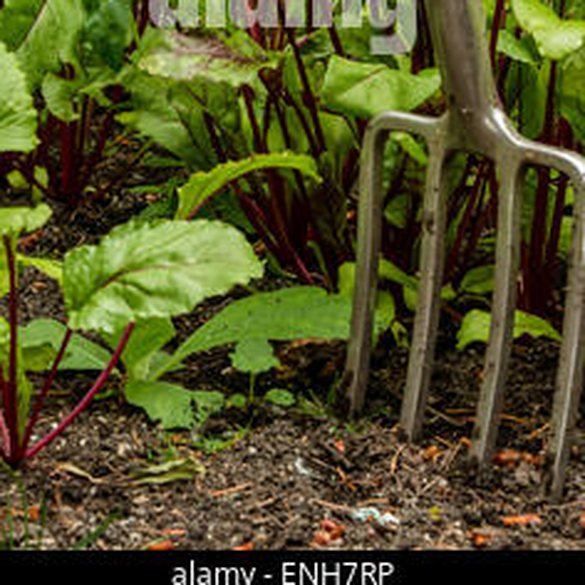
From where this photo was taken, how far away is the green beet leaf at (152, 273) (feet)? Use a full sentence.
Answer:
From the lens, the green beet leaf at (152, 273) is about 4.2 ft away.
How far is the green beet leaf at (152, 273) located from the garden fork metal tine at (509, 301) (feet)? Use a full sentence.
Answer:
The vector from the green beet leaf at (152, 273) to the garden fork metal tine at (509, 301) has a length of 0.7 ft.
